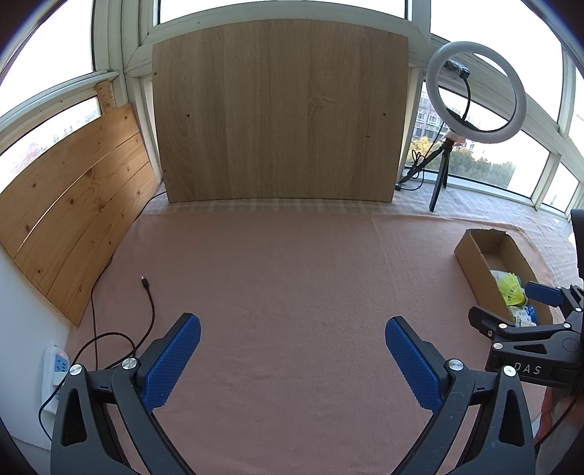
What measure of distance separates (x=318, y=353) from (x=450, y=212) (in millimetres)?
509

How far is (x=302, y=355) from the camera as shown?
0.877 feet

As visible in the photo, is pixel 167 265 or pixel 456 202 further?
pixel 456 202

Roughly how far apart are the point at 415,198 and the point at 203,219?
534 mm

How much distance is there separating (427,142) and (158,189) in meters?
0.791

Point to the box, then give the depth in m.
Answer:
(475, 256), 0.318 m

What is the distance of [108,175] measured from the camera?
0.351 meters

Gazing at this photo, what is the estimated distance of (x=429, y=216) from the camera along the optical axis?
47.1 centimetres

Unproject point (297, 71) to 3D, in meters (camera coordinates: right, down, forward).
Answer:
(0.008, -0.350, 0.339)

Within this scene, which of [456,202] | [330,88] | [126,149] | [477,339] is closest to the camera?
[477,339]

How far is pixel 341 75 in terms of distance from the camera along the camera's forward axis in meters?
0.342

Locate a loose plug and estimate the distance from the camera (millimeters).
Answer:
(146, 289), 325 millimeters

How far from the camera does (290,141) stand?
431mm

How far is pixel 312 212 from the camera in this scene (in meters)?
0.470

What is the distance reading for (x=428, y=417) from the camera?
0.625 ft

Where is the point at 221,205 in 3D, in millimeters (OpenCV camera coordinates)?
(-164, -99, 489)

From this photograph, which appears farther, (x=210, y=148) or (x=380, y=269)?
(x=210, y=148)

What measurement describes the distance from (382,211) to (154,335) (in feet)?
1.675

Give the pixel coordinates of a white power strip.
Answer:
(55, 369)

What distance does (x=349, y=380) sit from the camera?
24.2cm
